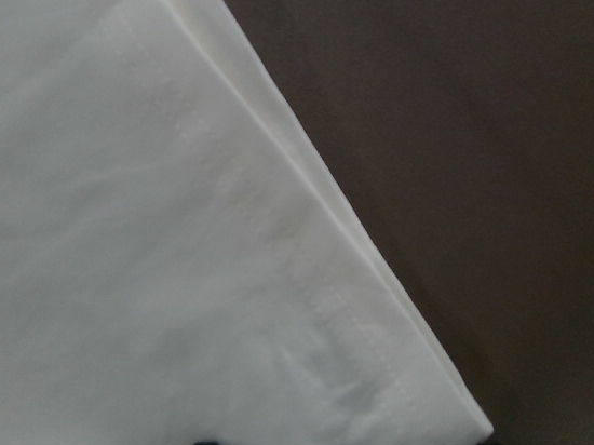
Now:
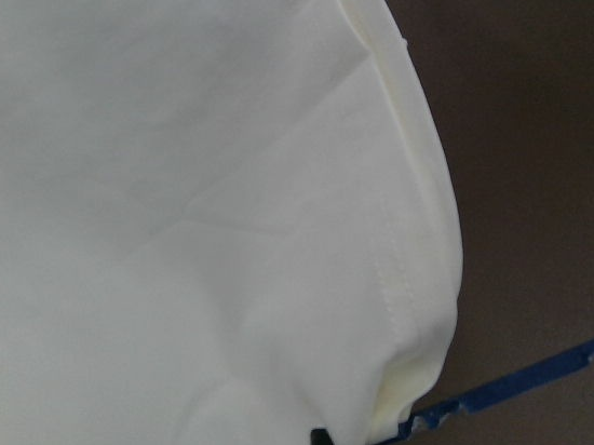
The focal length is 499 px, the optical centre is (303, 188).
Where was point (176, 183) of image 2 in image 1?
out of view
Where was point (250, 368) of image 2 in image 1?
out of view
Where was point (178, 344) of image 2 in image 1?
out of view
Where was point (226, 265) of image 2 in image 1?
out of view
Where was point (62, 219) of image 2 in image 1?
out of view
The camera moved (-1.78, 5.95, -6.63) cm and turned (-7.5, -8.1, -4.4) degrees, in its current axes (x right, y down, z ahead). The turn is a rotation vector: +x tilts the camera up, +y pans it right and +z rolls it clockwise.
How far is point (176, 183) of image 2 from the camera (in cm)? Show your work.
Match in image 1: out of view, so can't triangulate
Depth ≈ 23.0 cm
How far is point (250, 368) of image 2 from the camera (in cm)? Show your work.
Match in image 1: out of view, so can't triangulate
Depth ≈ 21.5 cm
